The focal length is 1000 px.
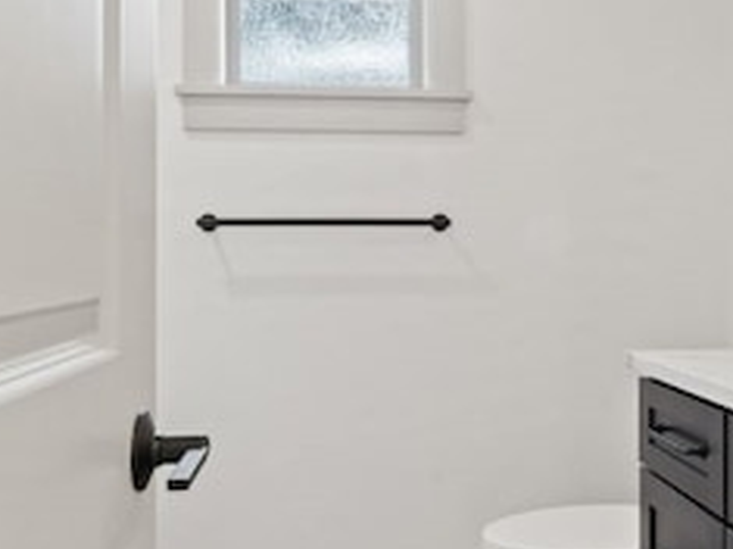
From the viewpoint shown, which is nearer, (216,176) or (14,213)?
(14,213)

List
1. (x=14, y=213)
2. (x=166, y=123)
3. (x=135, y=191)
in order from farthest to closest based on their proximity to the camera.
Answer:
(x=166, y=123), (x=135, y=191), (x=14, y=213)

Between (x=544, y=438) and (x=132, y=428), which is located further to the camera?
(x=544, y=438)

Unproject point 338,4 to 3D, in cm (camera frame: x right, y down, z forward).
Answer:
(-7, -74, 275)

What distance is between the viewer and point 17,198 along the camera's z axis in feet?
1.85

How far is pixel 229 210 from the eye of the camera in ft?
8.57

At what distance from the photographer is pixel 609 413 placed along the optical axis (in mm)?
2673

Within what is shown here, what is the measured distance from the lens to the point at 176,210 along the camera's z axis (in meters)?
2.60

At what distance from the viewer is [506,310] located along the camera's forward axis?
105 inches

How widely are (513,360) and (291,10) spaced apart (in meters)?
1.12

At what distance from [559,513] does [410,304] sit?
660mm

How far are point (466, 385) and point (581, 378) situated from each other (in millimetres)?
315

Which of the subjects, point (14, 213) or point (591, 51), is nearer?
point (14, 213)

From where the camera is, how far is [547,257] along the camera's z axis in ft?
8.73

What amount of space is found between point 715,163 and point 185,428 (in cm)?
158

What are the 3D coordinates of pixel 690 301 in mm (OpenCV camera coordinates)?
(893, 72, 2686)

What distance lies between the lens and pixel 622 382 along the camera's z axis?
2675mm

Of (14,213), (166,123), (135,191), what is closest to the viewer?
(14,213)

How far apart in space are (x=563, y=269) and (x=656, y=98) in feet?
1.75

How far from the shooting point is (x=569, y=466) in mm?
2674

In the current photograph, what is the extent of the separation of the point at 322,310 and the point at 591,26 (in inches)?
41.1

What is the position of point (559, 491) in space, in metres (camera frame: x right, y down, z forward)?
(0.53, 0.58, 2.68)

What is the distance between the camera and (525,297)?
8.72 feet
